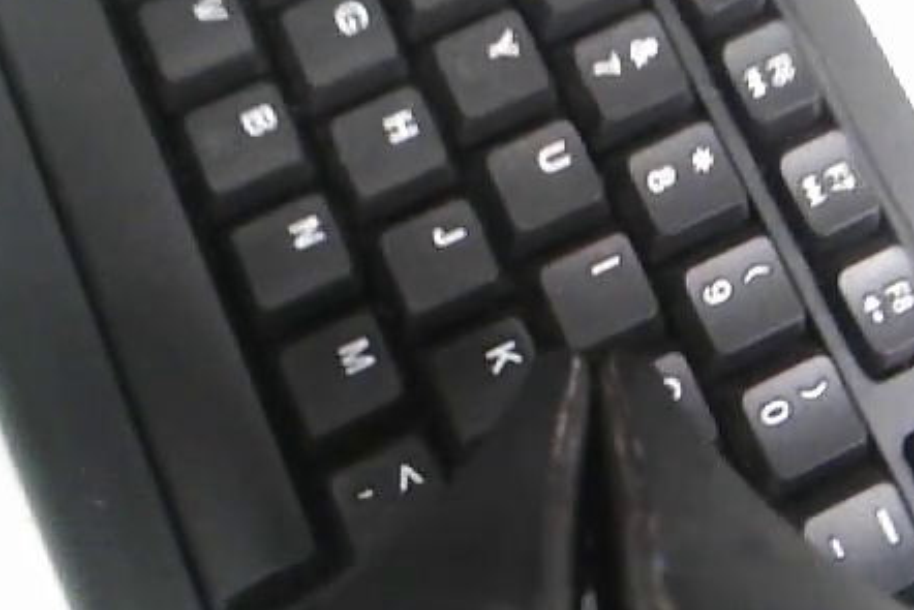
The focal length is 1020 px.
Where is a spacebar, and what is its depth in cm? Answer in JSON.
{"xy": [193, 391], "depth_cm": 14.5}
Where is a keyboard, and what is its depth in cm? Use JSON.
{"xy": [367, 71], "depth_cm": 15.3}
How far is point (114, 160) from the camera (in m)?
0.15
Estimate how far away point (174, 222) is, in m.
0.15
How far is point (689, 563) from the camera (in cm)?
7.1
